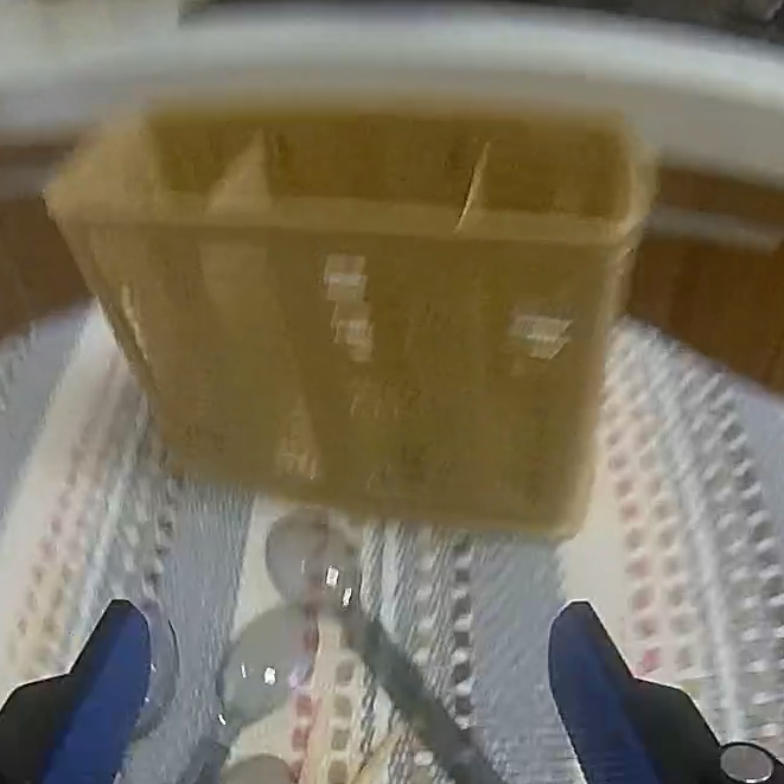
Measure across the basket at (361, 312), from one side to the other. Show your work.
Real size ≈ 15.0 cm
Edge pixels: (320, 501), (356, 110)
Size in the image = √((356 - 320)² + (501 - 110)²) = 393 px
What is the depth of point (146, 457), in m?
0.332
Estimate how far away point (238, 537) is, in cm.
29.6
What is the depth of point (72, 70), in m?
0.424
